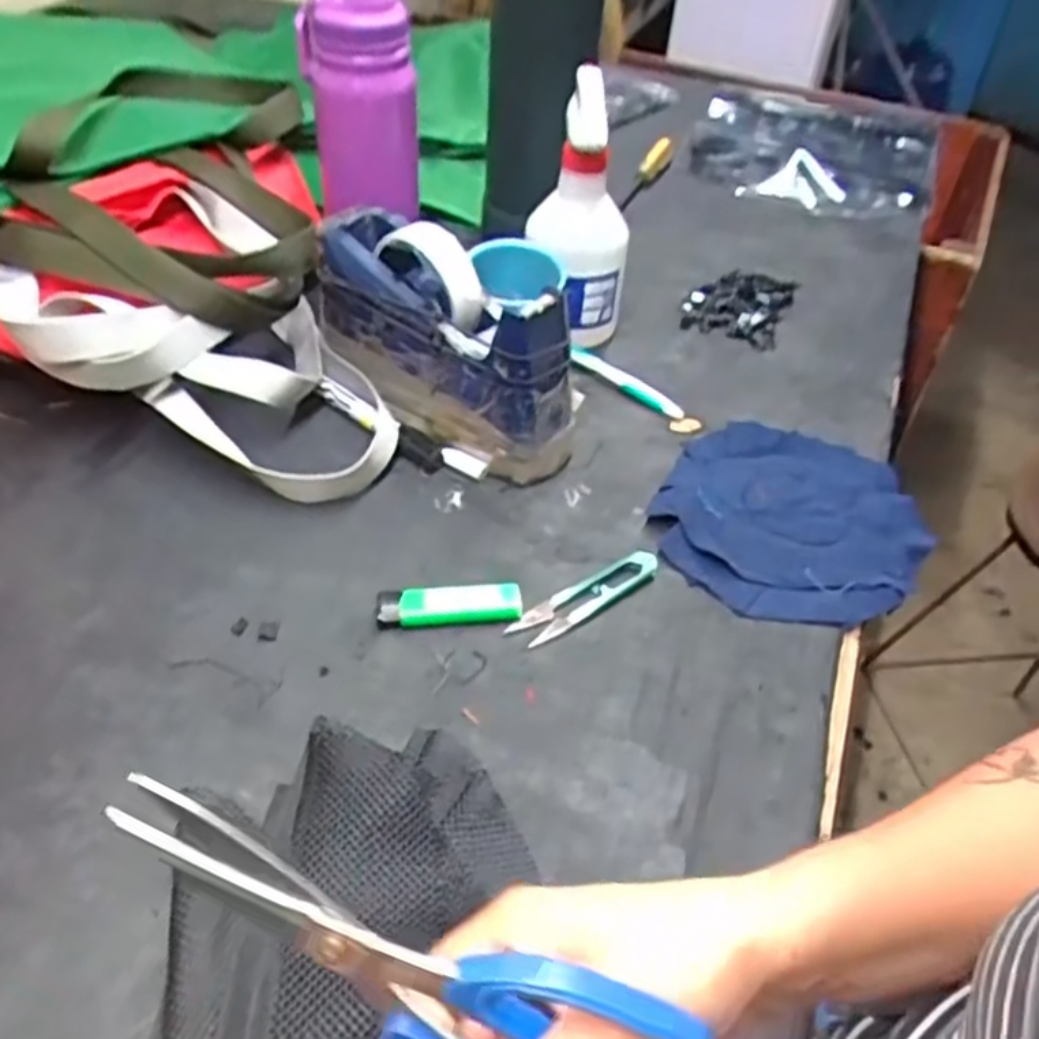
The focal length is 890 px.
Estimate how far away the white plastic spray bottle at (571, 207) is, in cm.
67.3
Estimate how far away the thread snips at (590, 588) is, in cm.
51.8
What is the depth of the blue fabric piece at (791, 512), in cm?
57.8
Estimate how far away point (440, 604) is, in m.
0.497
